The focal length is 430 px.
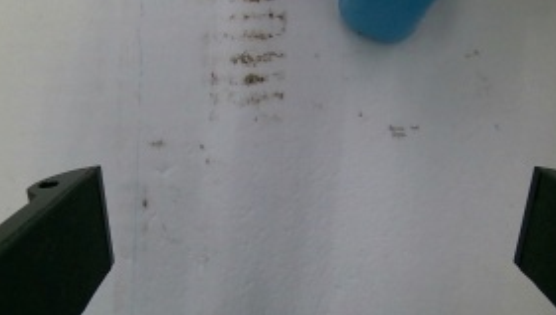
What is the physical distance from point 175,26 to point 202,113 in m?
0.050

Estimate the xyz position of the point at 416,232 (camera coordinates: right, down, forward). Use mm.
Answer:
(72, 39, 222)

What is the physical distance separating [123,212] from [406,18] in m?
0.170

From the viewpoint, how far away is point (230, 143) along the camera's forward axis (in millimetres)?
226

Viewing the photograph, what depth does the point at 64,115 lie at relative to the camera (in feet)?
0.746

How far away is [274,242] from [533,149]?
0.145 metres

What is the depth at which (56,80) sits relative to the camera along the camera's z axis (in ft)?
0.753

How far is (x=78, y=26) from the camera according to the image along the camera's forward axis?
0.232 m

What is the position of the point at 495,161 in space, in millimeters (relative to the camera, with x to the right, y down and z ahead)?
(115, 2, 226)

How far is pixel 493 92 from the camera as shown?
0.754 ft

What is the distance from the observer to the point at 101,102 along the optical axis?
228 mm

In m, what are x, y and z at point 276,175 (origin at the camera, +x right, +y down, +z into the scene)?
(-0.001, 0.009, 0.225)

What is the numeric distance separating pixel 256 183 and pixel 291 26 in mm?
86

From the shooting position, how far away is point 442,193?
225 millimetres

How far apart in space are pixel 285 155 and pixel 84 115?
0.358ft

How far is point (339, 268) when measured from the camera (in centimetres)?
22.0

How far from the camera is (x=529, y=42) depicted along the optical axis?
9.15 inches

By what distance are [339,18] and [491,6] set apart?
0.083 metres
